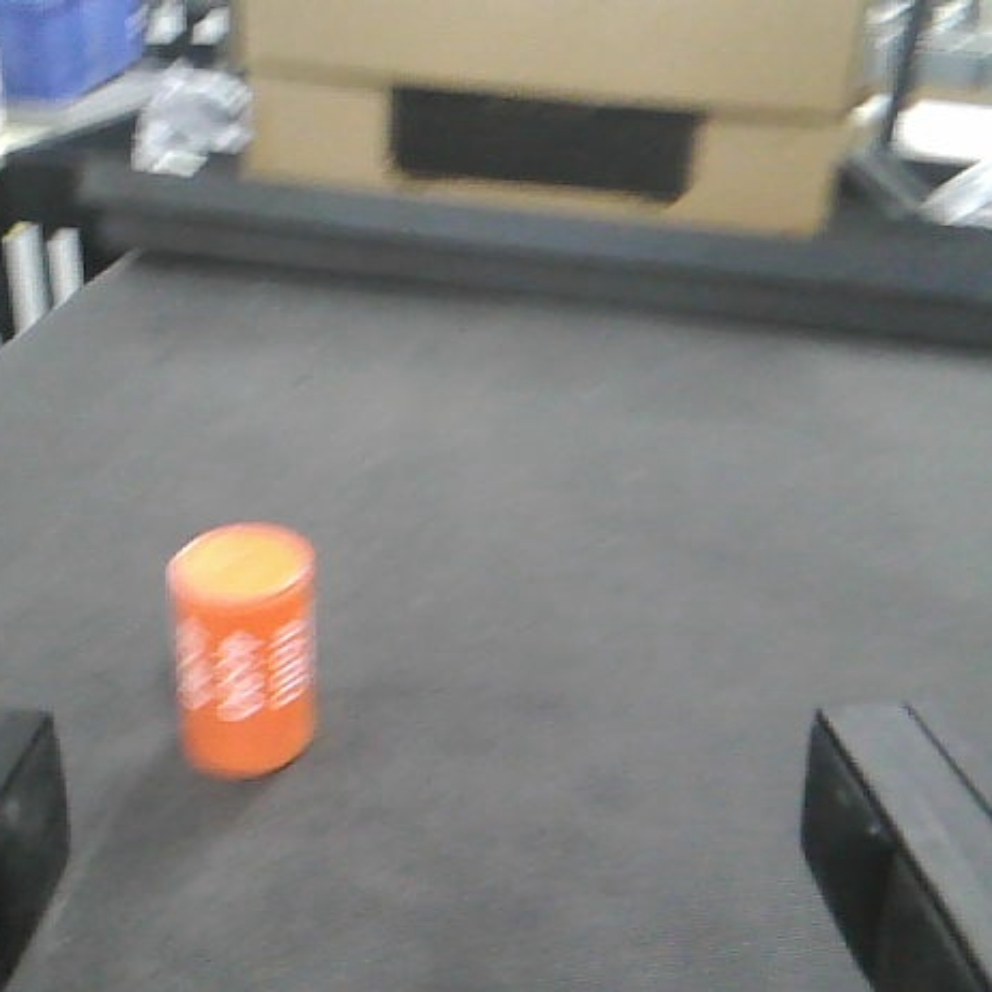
Width of the orange can at (241, 651) please. In cm, please.
It's about 4.9 centimetres across.

what is distance of the orange can at (241, 651) to the camera
In cm, please.
That's 35.7 centimetres.

Next: overall length of the orange can at (241, 651). In cm, please.
Roughly 9.0 centimetres at its longest.

